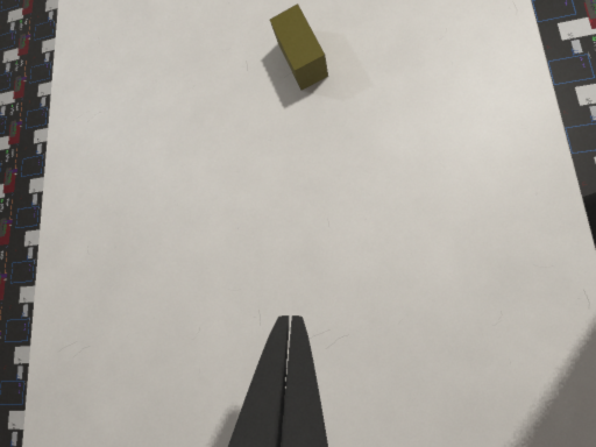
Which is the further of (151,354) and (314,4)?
(314,4)

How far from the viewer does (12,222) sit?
124.0 cm

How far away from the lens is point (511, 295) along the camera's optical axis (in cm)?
23.4

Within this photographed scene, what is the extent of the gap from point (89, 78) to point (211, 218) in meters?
0.24

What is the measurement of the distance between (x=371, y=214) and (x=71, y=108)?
36.3 cm

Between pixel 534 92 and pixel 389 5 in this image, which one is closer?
pixel 534 92

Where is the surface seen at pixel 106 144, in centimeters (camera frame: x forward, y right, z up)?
(33.7, -21.1, 8.7)

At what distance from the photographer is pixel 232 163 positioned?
0.30m

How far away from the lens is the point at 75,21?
378mm

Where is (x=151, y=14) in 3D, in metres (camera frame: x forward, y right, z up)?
(0.355, -0.170, 0.243)

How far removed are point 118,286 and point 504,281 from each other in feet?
1.14

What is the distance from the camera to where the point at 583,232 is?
23.1 centimetres

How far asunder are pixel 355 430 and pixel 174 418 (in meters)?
0.16

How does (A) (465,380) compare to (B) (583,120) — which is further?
(B) (583,120)

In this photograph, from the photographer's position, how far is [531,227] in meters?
0.24

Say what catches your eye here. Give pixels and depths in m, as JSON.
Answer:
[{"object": "block", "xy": [299, 47], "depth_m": 0.273}]

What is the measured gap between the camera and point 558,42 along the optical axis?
36.51 inches

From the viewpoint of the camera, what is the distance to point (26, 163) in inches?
50.31
